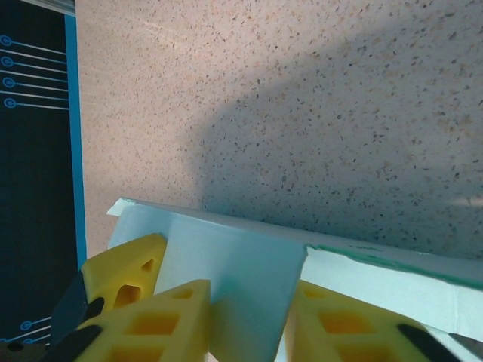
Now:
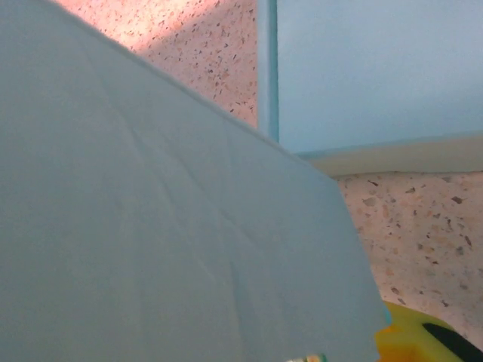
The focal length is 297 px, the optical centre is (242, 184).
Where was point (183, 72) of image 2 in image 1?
[398, 109]
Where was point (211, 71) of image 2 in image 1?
[443, 114]
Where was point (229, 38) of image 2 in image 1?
[472, 80]
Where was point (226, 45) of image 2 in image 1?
[466, 87]
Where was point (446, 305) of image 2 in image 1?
out of view
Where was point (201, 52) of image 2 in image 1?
[426, 90]
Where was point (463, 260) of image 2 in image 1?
out of view
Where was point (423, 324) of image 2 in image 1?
on the gripper
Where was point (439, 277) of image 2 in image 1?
out of view
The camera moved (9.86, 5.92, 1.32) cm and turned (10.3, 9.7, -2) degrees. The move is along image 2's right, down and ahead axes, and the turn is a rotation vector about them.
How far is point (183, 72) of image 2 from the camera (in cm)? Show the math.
In image 1: (398, 109)
Lens distortion: small
Corrected for the turn = (398, 109) rotated by (-10.3, -9.7, 2) degrees = (337, 171)
Disparity in x = 337 − 183 = 154 px
Pixels from centre = 337 − 242 = 95 px
Depth = (focal length × move right − pixels from centre × move ahead) ÷ disparity = (297 × 9.86 − 95 × 1.32) ÷ 154 = (2928.42 − 125.4) ÷ 154 = 2803.02 ÷ 154 = 18.2 cm
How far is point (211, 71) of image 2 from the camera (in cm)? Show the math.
In image 1: (443, 114)
Lens distortion: small
Corrected for the turn = (443, 114) rotated by (-10.3, -9.7, 2) degrees = (374, 178)
Disparity in x = 374 − 211 = 163 px
Pixels from centre = 374 − 242 = 132 px
Depth = (focal length × move right − pixels from centre × move ahead) ÷ disparity = (297 × 9.86 − 132 × 1.32) ÷ 163 = (2928.42 − 174.24) ÷ 163 = 2754.18 ÷ 163 = 16.9 cm
